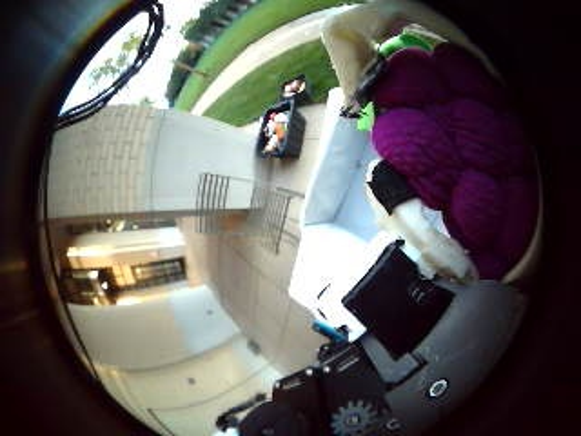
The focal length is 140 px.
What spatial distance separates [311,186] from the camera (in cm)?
22.0

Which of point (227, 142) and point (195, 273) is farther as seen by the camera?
point (195, 273)

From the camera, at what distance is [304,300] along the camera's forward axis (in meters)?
0.415

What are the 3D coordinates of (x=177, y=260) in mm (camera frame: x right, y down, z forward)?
(-4830, 1996, 4734)

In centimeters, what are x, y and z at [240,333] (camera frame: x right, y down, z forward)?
(-107.7, 265.4, 235.5)

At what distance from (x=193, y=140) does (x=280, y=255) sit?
1.404 metres

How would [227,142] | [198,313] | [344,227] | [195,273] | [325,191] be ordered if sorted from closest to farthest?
[325,191]
[344,227]
[227,142]
[198,313]
[195,273]

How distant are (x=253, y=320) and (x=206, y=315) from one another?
158.9cm

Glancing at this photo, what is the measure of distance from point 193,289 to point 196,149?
4176 millimetres

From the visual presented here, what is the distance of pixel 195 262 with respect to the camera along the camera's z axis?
4.096 meters

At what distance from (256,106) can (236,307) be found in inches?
141.46

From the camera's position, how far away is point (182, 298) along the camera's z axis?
2796mm

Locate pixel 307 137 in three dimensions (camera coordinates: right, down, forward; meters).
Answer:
(0.184, -0.753, 1.229)

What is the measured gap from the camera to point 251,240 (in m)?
1.861

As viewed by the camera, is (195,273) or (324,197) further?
(195,273)

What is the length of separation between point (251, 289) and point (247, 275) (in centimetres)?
24.3

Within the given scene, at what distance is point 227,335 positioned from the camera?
2214 mm

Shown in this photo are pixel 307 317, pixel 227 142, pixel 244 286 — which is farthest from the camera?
pixel 244 286

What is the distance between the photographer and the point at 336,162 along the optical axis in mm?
233

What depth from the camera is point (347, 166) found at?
0.263m

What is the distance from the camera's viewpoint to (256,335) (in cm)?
201.1

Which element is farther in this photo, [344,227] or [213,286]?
[213,286]

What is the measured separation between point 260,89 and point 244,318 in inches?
158.32
